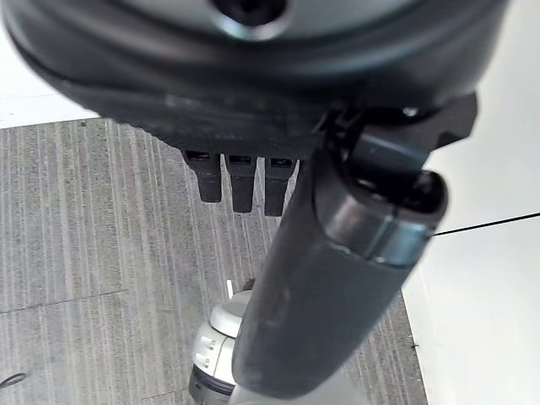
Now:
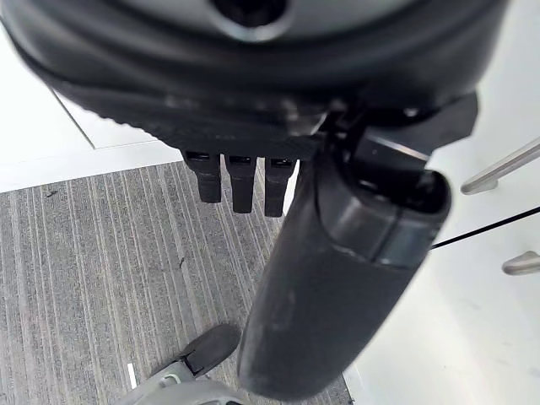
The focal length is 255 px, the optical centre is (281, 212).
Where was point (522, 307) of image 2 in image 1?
out of view
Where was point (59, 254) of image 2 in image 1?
[172, 178]
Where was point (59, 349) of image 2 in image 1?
[172, 259]
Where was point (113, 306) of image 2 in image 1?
[216, 230]
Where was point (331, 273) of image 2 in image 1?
on the gripper
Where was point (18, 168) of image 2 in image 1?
hidden
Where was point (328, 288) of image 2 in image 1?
on the gripper
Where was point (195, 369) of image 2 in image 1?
hidden
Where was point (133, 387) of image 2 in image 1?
[231, 299]
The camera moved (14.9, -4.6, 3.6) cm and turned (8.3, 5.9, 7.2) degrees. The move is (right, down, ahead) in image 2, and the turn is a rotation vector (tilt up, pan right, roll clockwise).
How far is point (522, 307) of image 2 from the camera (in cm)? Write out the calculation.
Same point in image 1: out of view, so can't triangulate
Depth by eye ≈ 18.3 cm
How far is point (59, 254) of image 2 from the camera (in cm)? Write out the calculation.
Same point in image 1: (172, 178)
Lens distortion: small
With the camera's turn undone = (172, 178) rotated by (-8.3, -5.9, -7.2) degrees = (139, 231)
Shift in x = 139 - 59 = 80 px
Pixels from centre = 139 - 281 = -142 px
Depth = (focal length · move right - pixels from centre · move ahead) / shift = (255 · 14.9 - (-142) · 3.6) / 80 = (3799.5 - (-511.2)) / 80 = 4310.7 / 80 = 53.9 cm
